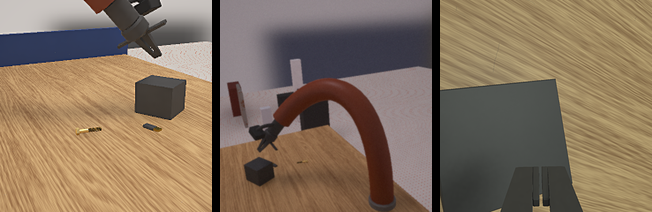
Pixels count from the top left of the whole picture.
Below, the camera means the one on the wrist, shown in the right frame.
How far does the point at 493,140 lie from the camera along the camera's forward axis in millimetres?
138

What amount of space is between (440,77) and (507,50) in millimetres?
69

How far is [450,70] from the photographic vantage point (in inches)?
7.70

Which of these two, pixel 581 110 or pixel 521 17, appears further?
pixel 581 110

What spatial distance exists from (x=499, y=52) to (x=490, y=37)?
0.02 meters

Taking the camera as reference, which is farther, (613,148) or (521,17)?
(613,148)

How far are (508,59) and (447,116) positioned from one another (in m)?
0.11

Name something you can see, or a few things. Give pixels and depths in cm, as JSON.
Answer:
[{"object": "box", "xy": [493, 139], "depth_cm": 13.8}]

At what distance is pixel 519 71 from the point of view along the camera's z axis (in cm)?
22.7

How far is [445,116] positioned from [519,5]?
0.16 metres

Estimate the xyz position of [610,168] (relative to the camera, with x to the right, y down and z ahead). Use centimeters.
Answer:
(7.6, 7.4, 27.2)

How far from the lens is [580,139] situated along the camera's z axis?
255 mm

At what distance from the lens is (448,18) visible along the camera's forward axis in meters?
0.20

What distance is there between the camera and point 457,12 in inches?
7.99

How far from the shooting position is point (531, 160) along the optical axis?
14.9 centimetres

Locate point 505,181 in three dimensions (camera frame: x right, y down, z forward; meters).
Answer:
(-0.025, 0.047, 0.140)

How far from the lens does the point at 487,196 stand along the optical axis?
134 mm
